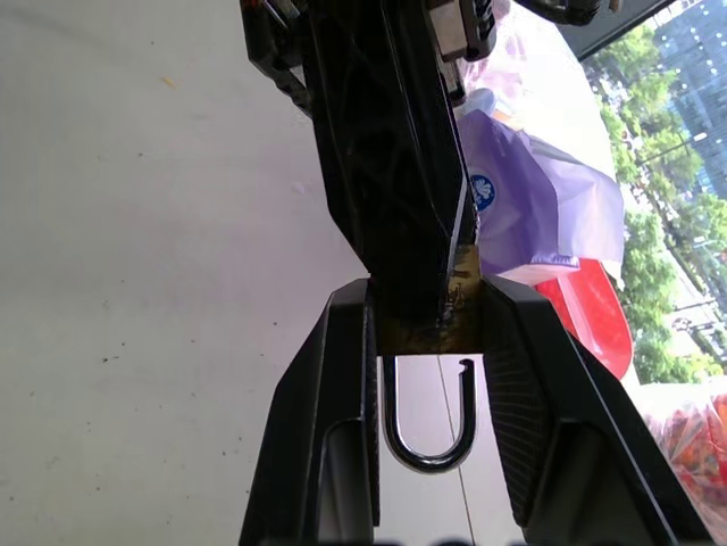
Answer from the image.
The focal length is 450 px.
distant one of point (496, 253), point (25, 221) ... Point (496, 253).
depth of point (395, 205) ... 8.4 centimetres.
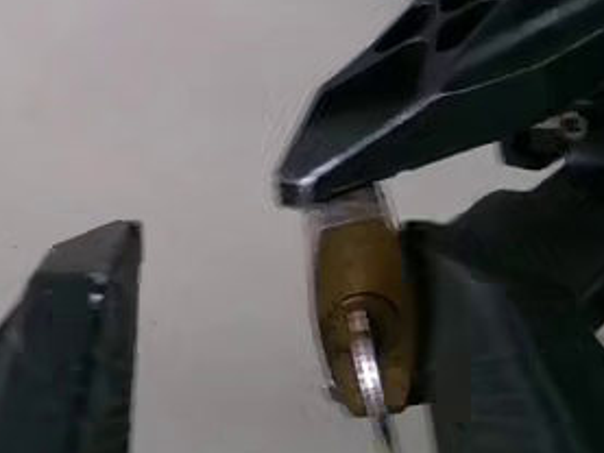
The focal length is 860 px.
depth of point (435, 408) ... 10.2 centimetres.
